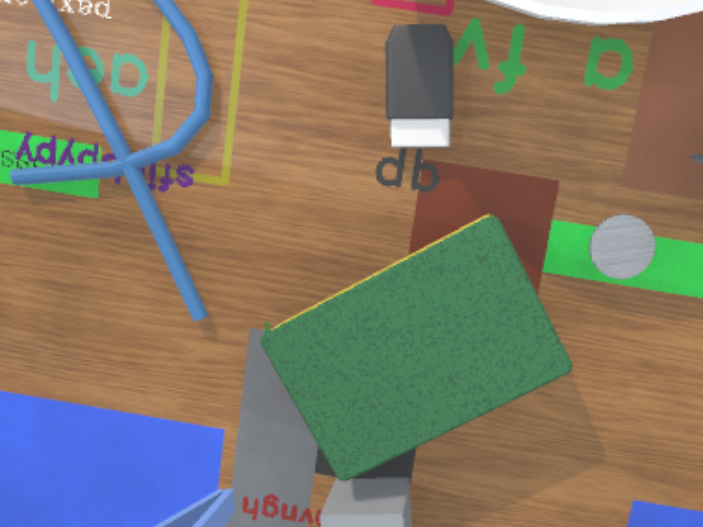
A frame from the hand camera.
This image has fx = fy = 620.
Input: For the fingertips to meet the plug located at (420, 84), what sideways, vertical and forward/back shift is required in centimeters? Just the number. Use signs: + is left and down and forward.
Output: (1.6, -10.4, 10.9)
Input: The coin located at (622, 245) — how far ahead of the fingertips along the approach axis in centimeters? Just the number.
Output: 11.4
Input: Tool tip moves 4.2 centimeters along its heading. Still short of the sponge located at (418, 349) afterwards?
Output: yep
